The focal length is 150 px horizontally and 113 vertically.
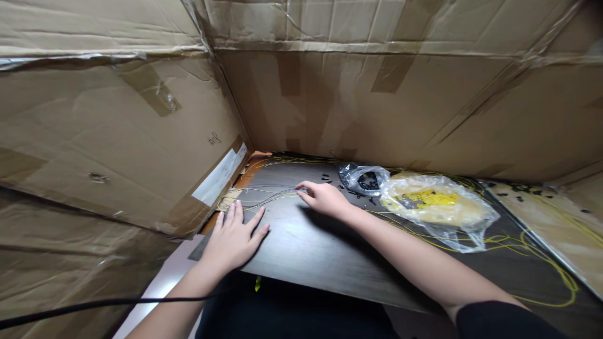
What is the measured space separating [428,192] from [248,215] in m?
0.53

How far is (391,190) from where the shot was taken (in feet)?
1.43

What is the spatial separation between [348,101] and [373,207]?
1.259ft

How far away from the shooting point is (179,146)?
28.0 centimetres

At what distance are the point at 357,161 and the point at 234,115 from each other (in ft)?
1.56

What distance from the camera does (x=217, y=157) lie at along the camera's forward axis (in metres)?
0.39

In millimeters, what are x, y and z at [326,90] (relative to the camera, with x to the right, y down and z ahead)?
(54, -269, 380)

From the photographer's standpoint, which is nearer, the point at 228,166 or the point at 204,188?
the point at 204,188

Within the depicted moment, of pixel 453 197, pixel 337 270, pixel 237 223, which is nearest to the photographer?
pixel 337 270

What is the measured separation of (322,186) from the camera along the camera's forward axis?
1.090 feet

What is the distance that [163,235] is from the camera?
0.30m

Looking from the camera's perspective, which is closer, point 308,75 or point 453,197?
point 308,75

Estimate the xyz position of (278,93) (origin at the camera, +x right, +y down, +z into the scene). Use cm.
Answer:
(-7.3, -28.1, 41.4)

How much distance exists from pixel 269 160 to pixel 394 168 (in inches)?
18.95

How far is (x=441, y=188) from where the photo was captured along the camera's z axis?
438mm

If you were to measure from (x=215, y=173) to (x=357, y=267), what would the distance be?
0.43 meters

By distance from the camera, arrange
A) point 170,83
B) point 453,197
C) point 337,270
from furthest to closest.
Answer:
point 453,197, point 337,270, point 170,83

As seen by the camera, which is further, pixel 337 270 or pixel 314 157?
pixel 314 157

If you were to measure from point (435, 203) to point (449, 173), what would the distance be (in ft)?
0.67

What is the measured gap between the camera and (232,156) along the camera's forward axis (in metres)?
0.46

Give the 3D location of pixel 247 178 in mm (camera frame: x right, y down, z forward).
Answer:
(-208, 42, 535)

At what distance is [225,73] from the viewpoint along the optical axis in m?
0.38

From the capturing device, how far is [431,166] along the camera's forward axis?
0.51 meters
